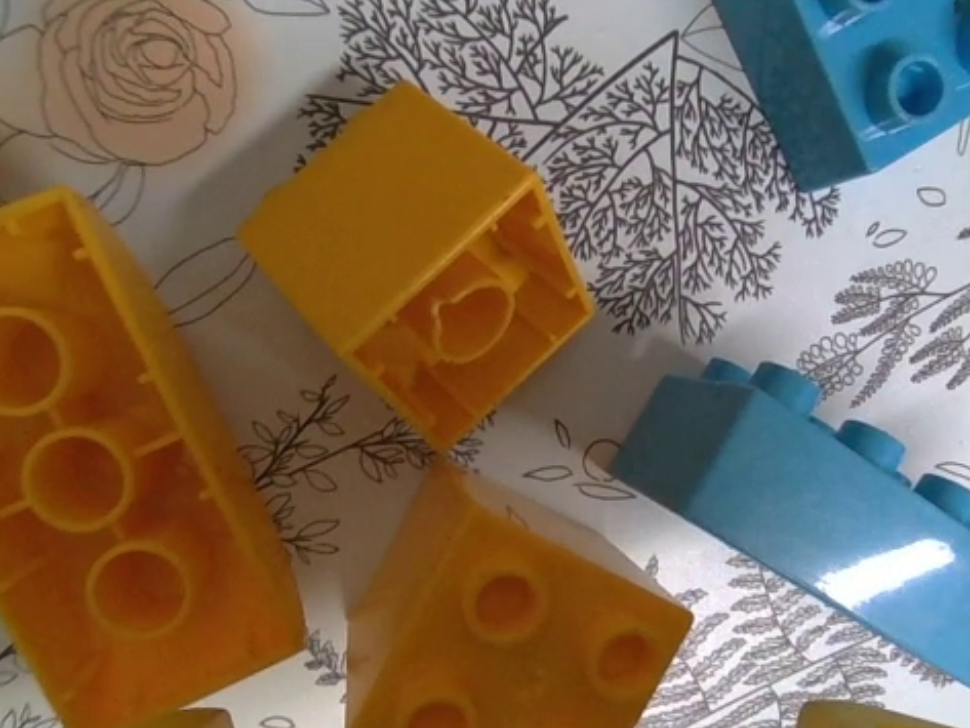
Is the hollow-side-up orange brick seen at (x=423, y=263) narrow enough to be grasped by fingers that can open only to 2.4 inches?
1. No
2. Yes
2
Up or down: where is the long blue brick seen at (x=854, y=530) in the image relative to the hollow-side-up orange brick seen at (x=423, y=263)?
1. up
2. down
2
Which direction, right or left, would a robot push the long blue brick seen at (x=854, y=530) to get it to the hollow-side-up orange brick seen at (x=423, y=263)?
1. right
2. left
2
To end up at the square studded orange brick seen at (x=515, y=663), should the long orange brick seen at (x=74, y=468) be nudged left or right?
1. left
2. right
2
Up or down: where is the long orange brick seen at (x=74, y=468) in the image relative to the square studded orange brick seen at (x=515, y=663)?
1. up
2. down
1
